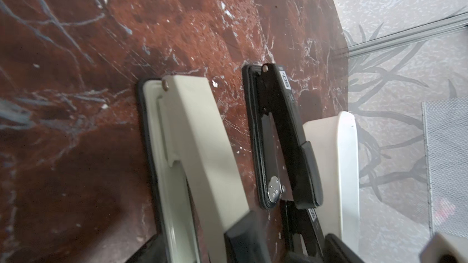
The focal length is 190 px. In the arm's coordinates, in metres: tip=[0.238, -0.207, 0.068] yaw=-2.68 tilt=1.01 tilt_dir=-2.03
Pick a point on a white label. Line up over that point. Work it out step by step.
White label: pixel (282, 72)
Where the gripper would land: (241, 245)
Error right in the picture ≈ 0.093 m
Error up in the picture ≈ 0.120 m
Picture right, in the arm's axes = (cos(yaw), sin(yaw)) = (cos(-2.68), sin(-2.68)) = (-0.895, -0.445)
Picture up, in the arm's axes = (-sin(yaw), cos(yaw)) = (0.445, -0.895)
Move = error right · picture right + error up · picture up = 0.093 · (-0.895, -0.445) + 0.120 · (0.445, -0.895) = (-0.030, -0.149) m
Goal = tip + move = (0.238, -0.207) + (-0.030, -0.149) = (0.208, -0.356) m
Distance to move = √((-0.030)² + (-0.149)²) = 0.152 m
Lined up to begin with (within 0.02 m)? 0.152 ≥ 0.02, so no
